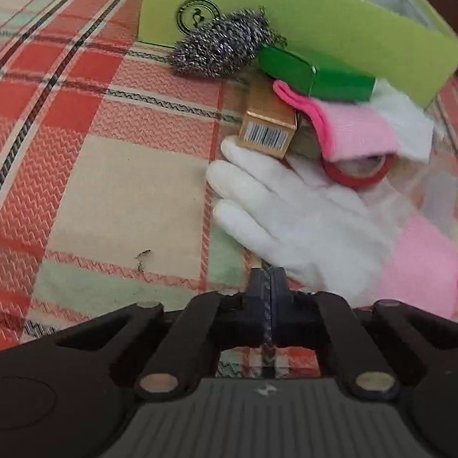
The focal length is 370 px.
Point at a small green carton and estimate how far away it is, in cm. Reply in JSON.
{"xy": [316, 74], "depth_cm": 21.2}
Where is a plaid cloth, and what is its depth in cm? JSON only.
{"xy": [42, 148], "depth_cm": 18.5}
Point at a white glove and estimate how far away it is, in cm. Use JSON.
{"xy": [365, 248], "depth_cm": 20.2}
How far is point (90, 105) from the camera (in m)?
0.215
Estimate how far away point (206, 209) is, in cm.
19.8
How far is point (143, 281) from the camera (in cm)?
16.2
